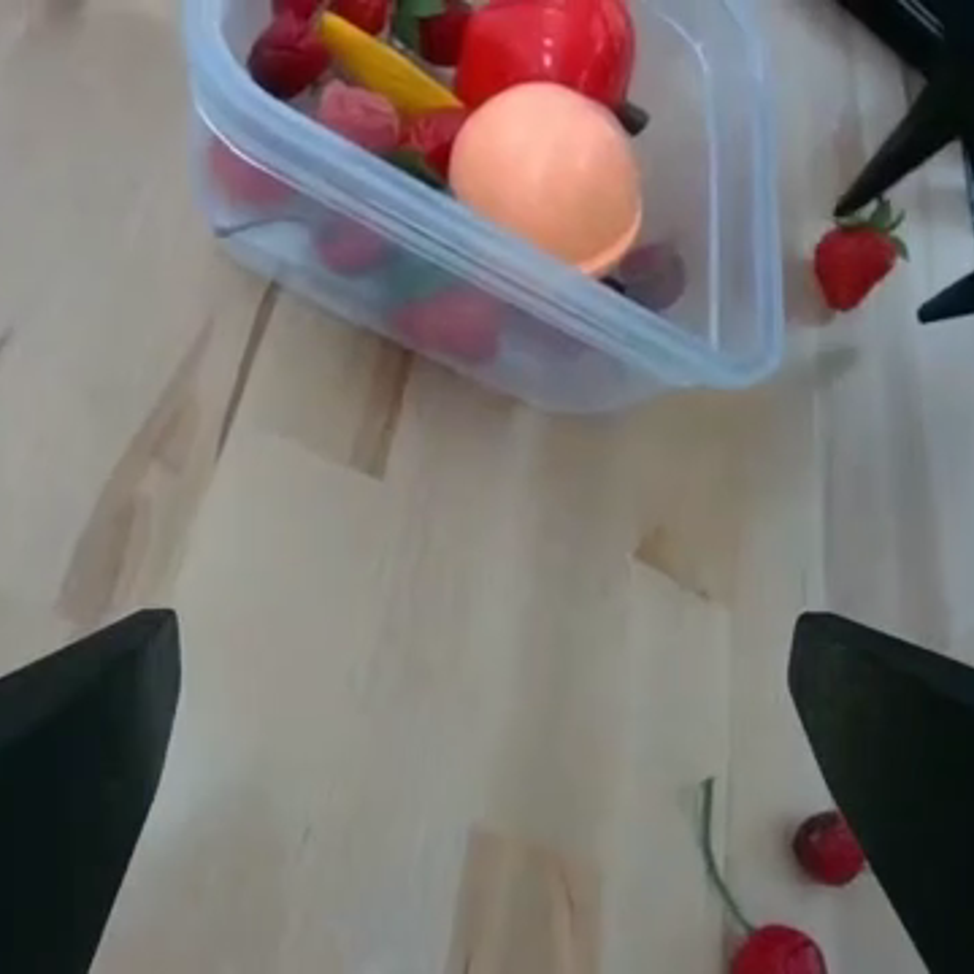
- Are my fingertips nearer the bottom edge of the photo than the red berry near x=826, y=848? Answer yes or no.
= No.
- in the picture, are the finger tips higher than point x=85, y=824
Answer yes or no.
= Yes.
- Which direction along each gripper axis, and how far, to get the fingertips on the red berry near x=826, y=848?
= Right: 11.3 cm, down: 13.1 cm, forward: 11.1 cm.
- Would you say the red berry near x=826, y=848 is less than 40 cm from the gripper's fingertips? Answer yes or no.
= Yes.
